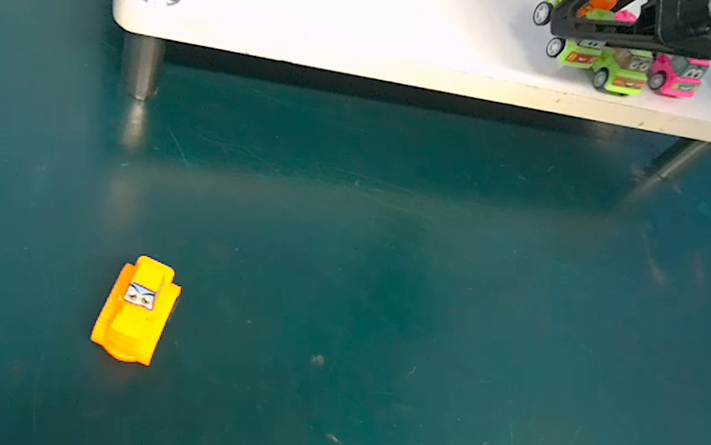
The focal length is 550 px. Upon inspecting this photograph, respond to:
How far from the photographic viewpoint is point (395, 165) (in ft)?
1.295

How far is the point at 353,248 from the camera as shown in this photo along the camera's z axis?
0.337 metres

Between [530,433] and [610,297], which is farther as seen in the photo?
[610,297]

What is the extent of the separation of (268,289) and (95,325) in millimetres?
96

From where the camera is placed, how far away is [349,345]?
0.983ft

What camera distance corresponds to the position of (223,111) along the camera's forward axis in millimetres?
348

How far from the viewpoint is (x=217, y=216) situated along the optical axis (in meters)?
0.304

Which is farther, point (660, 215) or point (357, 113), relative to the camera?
point (660, 215)

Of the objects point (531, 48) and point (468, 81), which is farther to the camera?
point (531, 48)

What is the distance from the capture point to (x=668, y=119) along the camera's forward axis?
456mm

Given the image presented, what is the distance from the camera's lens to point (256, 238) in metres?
0.308

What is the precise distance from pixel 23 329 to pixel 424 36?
280mm

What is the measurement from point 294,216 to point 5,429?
187 mm

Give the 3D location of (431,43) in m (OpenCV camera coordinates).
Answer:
(0.042, -0.100, 0.367)

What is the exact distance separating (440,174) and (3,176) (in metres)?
0.280

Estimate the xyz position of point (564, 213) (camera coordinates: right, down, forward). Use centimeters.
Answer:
(14.8, -0.2, 45.0)

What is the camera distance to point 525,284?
38.9 centimetres

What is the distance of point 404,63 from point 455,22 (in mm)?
61

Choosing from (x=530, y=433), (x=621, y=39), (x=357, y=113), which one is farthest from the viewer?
(x=357, y=113)

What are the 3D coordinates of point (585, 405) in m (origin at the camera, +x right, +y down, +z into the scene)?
(0.132, 0.104, 0.357)

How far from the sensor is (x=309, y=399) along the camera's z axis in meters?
0.271

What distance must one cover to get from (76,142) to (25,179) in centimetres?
3.6

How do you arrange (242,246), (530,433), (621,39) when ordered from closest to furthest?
(242,246) → (530,433) → (621,39)
